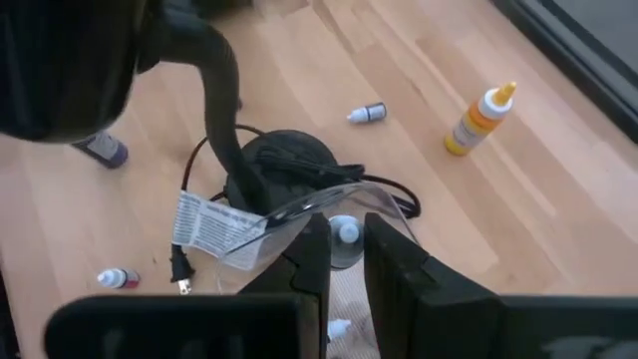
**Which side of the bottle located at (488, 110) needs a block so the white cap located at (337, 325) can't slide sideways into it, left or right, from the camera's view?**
left

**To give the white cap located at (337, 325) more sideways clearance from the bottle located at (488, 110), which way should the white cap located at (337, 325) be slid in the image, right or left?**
left

